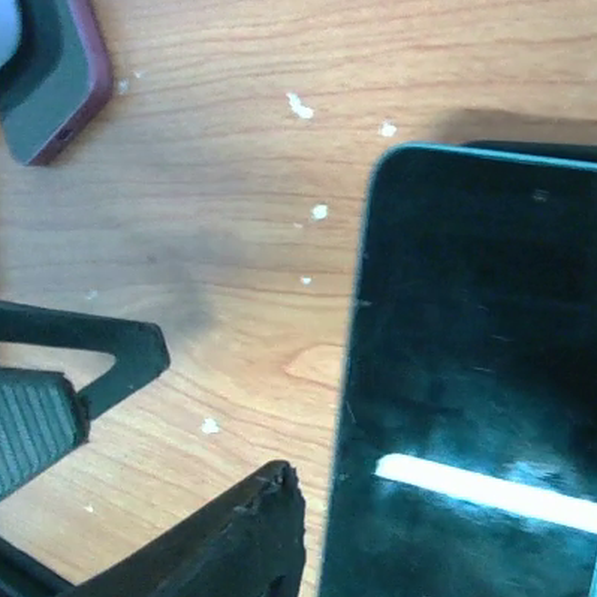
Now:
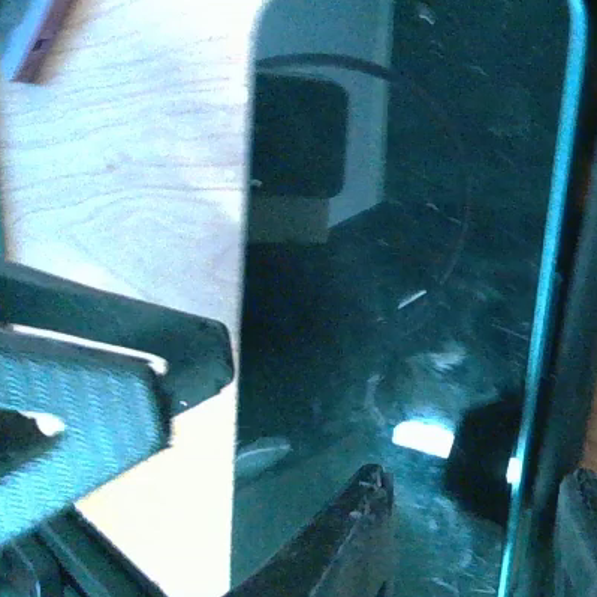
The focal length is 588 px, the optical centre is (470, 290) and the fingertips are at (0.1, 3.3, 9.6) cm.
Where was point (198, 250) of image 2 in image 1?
[264, 346]
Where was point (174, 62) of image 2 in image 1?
[241, 172]
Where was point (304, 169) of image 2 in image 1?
[412, 295]
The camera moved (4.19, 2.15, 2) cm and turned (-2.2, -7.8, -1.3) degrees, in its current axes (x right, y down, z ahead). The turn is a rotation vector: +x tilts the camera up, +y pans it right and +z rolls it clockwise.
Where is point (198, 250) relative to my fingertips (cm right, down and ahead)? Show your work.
Match in image 1: (264, 346)
Lens distortion: small
Without the rotation = (264, 346) rotated by (2.2, 7.8, 1.3) degrees = (350, 318)
Shift in x = 350 - 198 = 152 px
Pixels from centre = 350 - 470 = -120 px
Depth = (focal length * move right - pixels from centre * move ahead) / shift = (588 * 4.19 - (-120) * 2) / 152 = (2463.72 - (-240)) / 152 = 2703.72 / 152 = 17.8 cm
Right of the camera = (x - centre x) * depth / focal length = (198 - 470) * 17.8 / 588 = -8.2 cm
Down from the camera = (y - centre y) * depth / focal length = (250 - 290) * 17.8 / 588 = -1.2 cm
Offset = (right, down, depth) - fingertips = (-8.2, -1.2, 17.8) - (0.1, 3.3, 9.6) = (-8.3, -4.5, 8.2) cm
Between the fingers? no
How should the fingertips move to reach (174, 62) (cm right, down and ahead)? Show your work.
Match in image 1: (241, 172)
Lens distortion: small
Without the rotation = (241, 172) rotated by (2.2, 7.8, 1.3) degrees = (330, 150)
Shift in x = 330 - 174 = 156 px
Pixels from centre = 330 - 470 = -140 px
Depth = (focal length * move right - pixels from centre * move ahead) / shift = (588 * 4.19 - (-140) * 2) / 156 = (2463.72 - (-280)) / 156 = 2743.72 / 156 = 17.6 cm
Right of the camera ~ -9.0 cm
Down from the camera ~ -6.9 cm
Offset = (right, down, depth) - fingertips = (-9.0, -6.9, 17.6) - (0.1, 3.3, 9.6) = (-9.1, -10.2, 8.0) cm
Between the fingers? no
